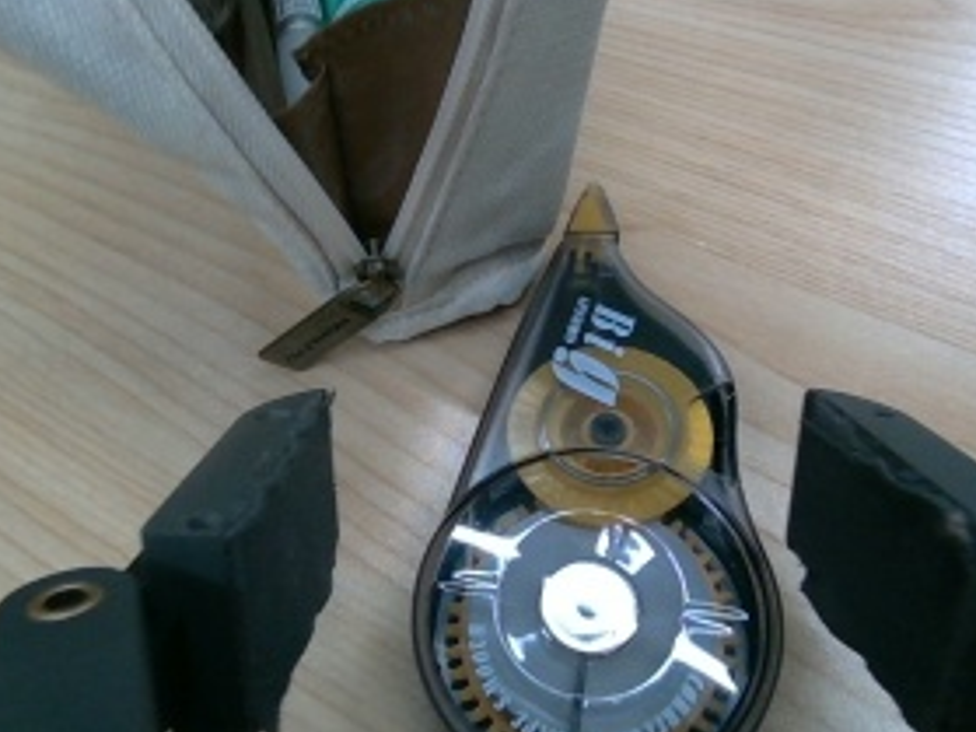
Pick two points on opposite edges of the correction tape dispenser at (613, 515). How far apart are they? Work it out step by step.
Actual size ≈ 4.7 cm
Endpoints: (469, 456), (773, 581)
Size in the image = √((773 - 469)² + (581 - 456)²) = 329 px
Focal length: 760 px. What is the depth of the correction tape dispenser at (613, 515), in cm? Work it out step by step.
Distance from the camera = focal length × actual size / size in the image = 760 × 4.7 / 329 = 10.9 cm
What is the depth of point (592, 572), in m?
0.104
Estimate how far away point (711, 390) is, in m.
0.119
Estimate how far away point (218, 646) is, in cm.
6.7
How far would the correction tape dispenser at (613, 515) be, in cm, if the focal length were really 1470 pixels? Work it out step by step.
Distance from the camera = focal length × actual size / size in the image = 1470 × 4.7 / 329 = 21.0 cm
